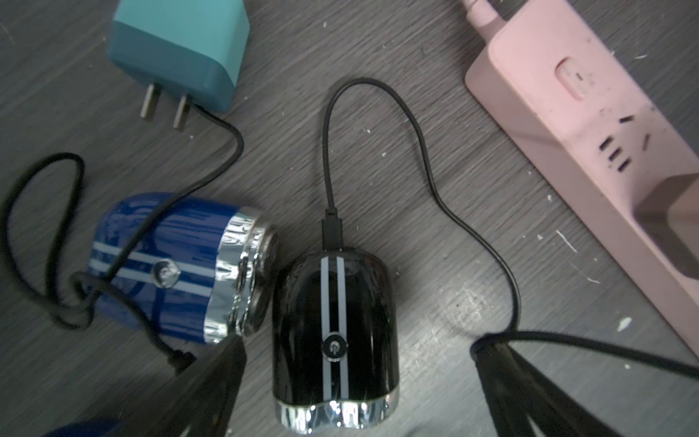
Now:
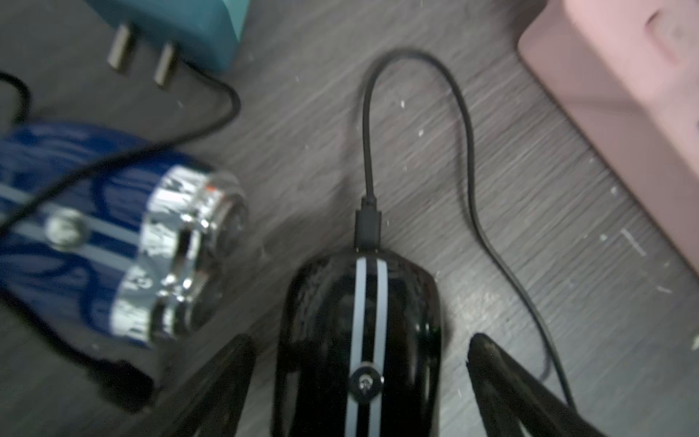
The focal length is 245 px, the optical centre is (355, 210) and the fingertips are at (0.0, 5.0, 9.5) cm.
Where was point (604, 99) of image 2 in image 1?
[528, 130]
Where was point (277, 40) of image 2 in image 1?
[266, 82]
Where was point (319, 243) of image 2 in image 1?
[302, 245]
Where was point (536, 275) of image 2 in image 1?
[480, 269]
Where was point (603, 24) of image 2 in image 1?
[519, 70]
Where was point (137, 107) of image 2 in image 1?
[160, 143]
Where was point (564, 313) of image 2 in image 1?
[505, 300]
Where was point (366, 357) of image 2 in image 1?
[333, 329]
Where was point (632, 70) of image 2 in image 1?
[543, 107]
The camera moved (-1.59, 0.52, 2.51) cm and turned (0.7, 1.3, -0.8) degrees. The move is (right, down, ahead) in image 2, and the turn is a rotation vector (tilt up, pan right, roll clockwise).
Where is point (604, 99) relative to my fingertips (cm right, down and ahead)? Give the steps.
In image 1: (528, 130)
Lens distortion: small
Without the rotation = (528, 130) rotated by (-0.7, -1.3, 0.8) degrees = (520, 137)
Parallax in x = 520 − 604 = -84 px
Pixels from centre = 520 − 355 = 165 px
Depth = (focal length × move right − pixels from centre × move ahead) / parallax = (245 × (-1.59) − 165 × 2.51) / (-84) = (-389.55 − 414.15) / (-84) = -803.7 / (-84) = 9.6 cm
Right of the camera ≈ 9.7 cm
Down from the camera ≈ -4.1 cm
Offset = (right, down, depth) − fingertips = (9.7, -4.1, 9.6) − (0.0, 5.0, 9.5) = (9.7, -9.1, 0.1) cm
Between the fingers? no
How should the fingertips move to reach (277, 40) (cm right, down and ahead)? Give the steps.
In image 1: (266, 82)
Lens distortion: small
Without the rotation = (266, 82) rotated by (-0.7, -1.3, 0.8) degrees = (262, 83)
Parallax in y = 83 − 40 = 43 px
Pixels from centre = 83 − 210 = -127 px
Depth = (focal length × move down − pixels from centre × move ahead) / parallax = (245 × 0.52 − (-127) × 2.51) / 43 = (127.4 − (-318.77)) / 43 = 446.17 / 43 = 10.4 cm
Right of the camera ≈ -3.3 cm
Down from the camera ≈ -6.8 cm
Offset = (right, down, depth) − fingertips = (-3.3, -6.8, 10.4) − (0.0, 5.0, 9.5) = (-3.3, -11.8, 0.9) cm
Between the fingers? no
